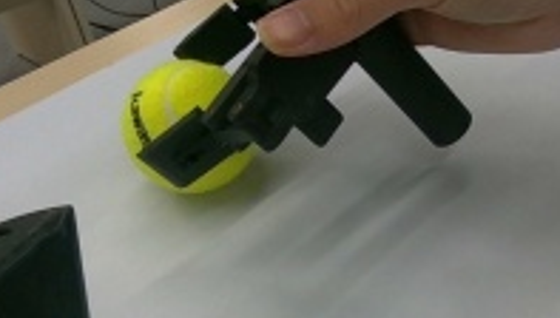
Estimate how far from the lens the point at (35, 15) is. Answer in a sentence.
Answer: The point at (35, 15) has a depth from the camera of 185.6 cm.
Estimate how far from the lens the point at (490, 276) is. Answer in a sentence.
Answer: The point at (490, 276) has a depth from the camera of 25.5 cm.
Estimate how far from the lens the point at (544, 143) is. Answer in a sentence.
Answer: The point at (544, 143) has a depth from the camera of 32.4 cm.
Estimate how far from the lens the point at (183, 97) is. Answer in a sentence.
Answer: The point at (183, 97) has a depth from the camera of 29.6 cm.
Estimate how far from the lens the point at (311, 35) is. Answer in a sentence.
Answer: The point at (311, 35) has a depth from the camera of 21.6 cm.
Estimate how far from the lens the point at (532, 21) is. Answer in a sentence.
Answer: The point at (532, 21) has a depth from the camera of 23.4 cm.
